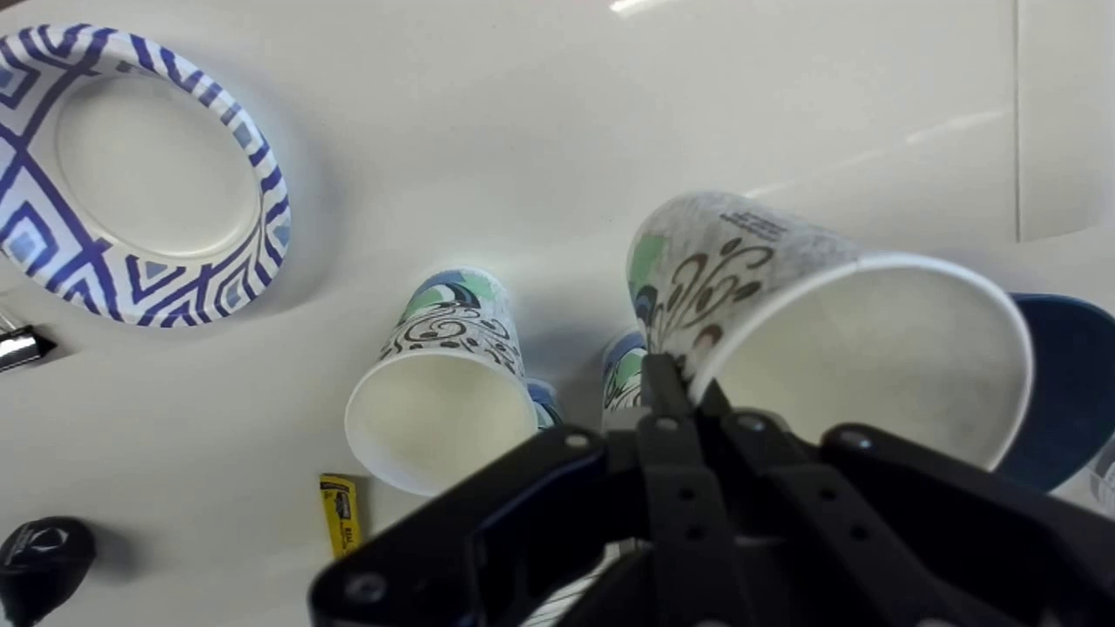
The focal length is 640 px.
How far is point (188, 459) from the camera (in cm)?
43.9
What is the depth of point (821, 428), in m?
0.192
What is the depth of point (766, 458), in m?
0.115
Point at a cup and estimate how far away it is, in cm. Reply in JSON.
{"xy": [838, 332], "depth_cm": 18.6}
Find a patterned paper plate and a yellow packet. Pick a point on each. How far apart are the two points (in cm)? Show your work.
Patterned paper plate: at (129, 262), depth: about 35.4 cm
Yellow packet: at (338, 488), depth: about 45.3 cm
Offset across the image: about 17.2 cm
Depth offset = 45.3 - 35.4 = 9.9 cm
Straight-line distance = sqrt(offset across the image^2 + depth offset^2) = sqrt(17.2^2 + 9.9^2) = 19.8 cm
